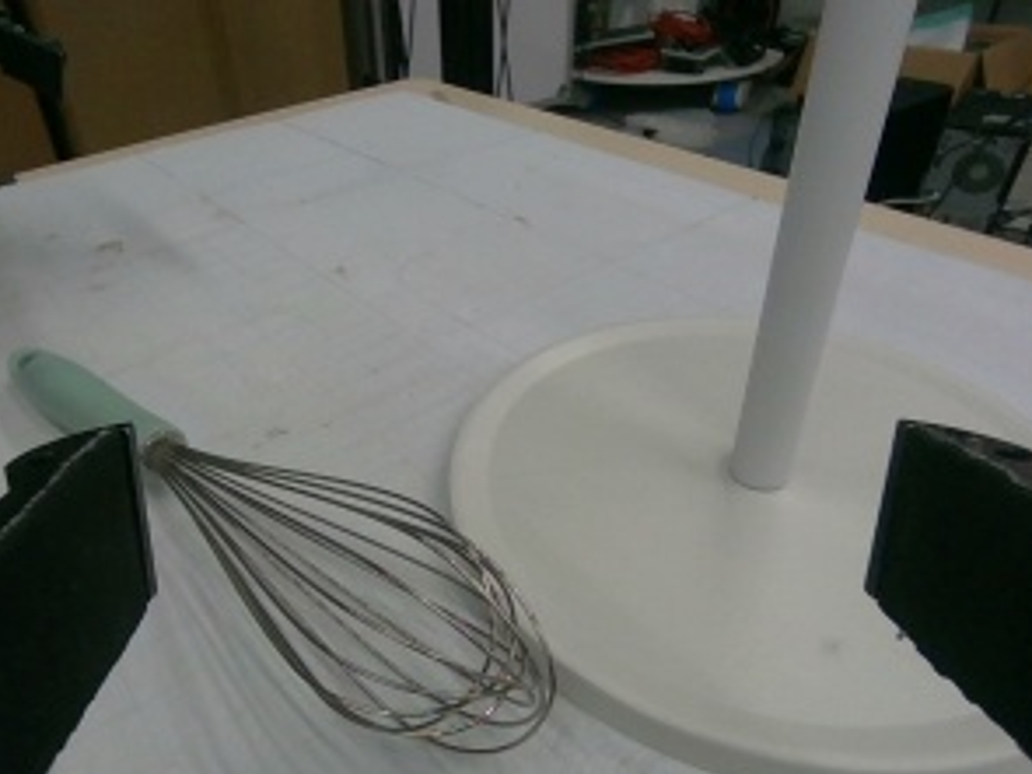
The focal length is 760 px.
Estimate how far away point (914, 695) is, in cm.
18.5
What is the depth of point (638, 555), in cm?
22.9
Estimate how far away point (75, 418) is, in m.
0.294
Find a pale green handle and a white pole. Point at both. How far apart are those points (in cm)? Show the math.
Pale green handle: at (64, 390), depth ~ 30.1 cm
White pole: at (844, 110), depth ~ 18.2 cm
Offset across the image ~ 25.2 cm
Depth offset = 30.1 - 18.2 = 11.9 cm
Distance = sqrt(offset across the image**2 + depth offset**2) = sqrt(25.2**2 + 11.9**2) = 27.9 cm
